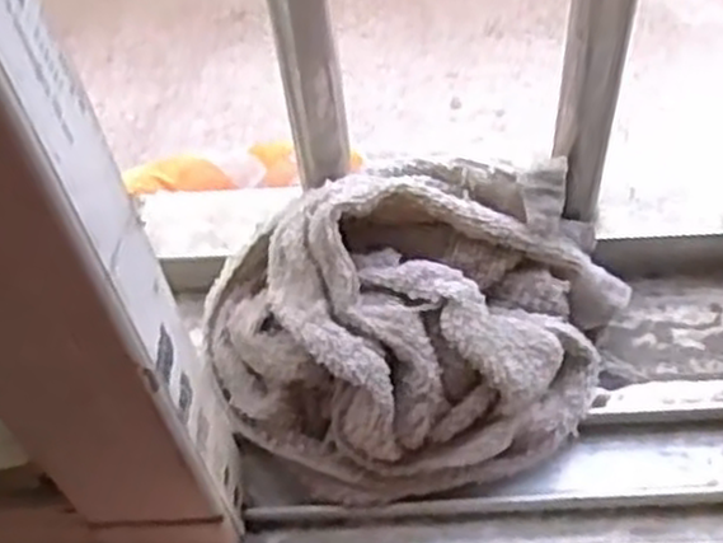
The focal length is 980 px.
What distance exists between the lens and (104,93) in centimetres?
175.3

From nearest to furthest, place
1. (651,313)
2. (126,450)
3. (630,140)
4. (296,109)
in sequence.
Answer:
(126,450)
(296,109)
(651,313)
(630,140)

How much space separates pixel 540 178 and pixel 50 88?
22.5 centimetres

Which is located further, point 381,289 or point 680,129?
point 680,129

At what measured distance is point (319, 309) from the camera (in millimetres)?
333

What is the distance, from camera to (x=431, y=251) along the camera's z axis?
366mm

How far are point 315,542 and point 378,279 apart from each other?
100 millimetres

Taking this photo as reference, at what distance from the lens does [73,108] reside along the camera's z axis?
0.632 feet

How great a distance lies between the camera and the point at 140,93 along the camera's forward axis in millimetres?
1779

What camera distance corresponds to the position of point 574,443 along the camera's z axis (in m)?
0.37

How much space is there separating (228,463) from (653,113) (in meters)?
1.56

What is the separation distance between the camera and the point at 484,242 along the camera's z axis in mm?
364

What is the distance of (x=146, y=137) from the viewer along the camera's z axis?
1.73 m

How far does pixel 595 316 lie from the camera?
382mm

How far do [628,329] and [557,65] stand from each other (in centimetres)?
144.6

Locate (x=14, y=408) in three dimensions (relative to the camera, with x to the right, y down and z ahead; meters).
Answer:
(-0.092, 0.036, 0.263)

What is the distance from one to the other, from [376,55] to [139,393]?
165.3 centimetres

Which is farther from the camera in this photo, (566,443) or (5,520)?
(566,443)

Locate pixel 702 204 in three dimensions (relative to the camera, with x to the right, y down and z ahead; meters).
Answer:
(0.146, -0.029, 0.415)

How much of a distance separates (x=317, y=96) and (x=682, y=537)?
0.673 feet

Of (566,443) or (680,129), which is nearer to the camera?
(566,443)

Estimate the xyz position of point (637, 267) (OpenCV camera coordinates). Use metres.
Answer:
(0.121, -0.002, 0.425)

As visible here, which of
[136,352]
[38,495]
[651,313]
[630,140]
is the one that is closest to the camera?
[136,352]
